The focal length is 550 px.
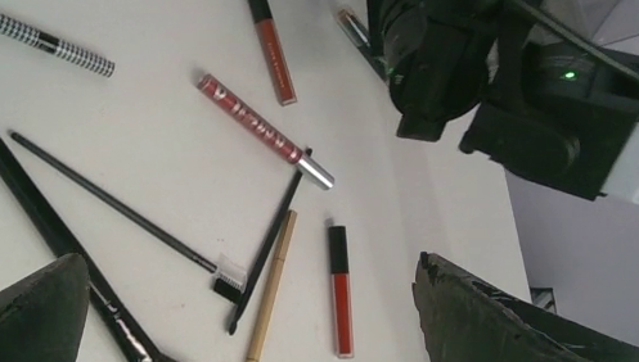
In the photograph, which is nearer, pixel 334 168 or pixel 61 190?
pixel 61 190

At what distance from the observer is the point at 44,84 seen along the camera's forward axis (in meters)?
0.283

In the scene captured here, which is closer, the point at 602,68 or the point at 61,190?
the point at 61,190

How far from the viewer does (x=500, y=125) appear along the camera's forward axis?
1.011 feet

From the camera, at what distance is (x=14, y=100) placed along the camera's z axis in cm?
26.9

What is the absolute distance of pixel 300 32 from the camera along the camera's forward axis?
1.515ft

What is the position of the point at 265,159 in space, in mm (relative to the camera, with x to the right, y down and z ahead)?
(-41, -15, 407)

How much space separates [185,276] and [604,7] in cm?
52.0

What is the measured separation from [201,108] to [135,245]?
0.107m

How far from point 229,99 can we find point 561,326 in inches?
12.05

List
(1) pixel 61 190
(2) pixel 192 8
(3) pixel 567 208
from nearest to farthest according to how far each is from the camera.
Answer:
(1) pixel 61 190, (2) pixel 192 8, (3) pixel 567 208

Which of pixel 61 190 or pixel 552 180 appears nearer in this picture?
pixel 61 190

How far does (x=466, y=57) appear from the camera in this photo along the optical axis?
31.5cm

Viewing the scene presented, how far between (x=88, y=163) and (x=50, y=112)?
1.33 inches

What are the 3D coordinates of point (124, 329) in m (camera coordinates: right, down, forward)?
(-0.106, 0.081, 0.287)

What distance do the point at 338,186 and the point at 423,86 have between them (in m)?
0.161

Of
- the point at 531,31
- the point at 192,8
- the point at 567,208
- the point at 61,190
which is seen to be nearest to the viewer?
the point at 61,190

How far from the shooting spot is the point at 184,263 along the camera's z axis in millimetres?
336

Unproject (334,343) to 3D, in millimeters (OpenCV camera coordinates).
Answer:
(11, 129, 437)

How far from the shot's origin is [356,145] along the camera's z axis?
500 mm

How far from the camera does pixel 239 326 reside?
0.363 metres

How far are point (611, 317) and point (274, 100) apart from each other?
1.953ft

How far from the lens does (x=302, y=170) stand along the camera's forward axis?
16.58 inches
